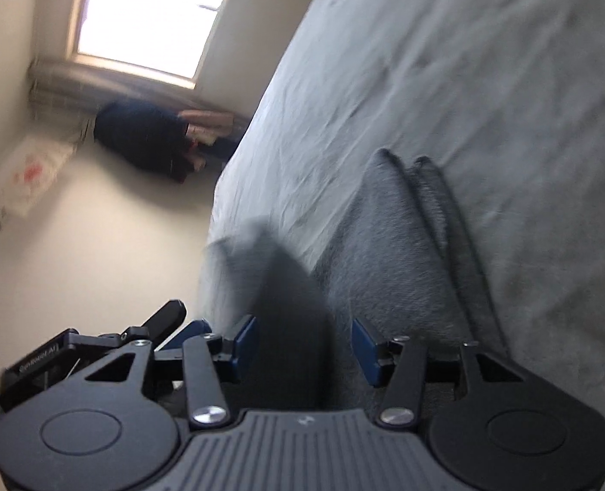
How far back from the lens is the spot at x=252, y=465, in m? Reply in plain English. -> Roughly 0.05 metres.
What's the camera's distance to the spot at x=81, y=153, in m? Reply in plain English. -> Approximately 2.12 metres.
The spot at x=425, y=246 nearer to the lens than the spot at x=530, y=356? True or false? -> False
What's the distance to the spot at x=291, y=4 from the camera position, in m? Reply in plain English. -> Maybe 1.72 metres.
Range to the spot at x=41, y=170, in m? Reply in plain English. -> I'd estimate 1.71 metres.
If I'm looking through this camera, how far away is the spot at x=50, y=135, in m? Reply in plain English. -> About 1.97 metres.
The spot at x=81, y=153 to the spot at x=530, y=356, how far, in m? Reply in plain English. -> approx 2.91 metres
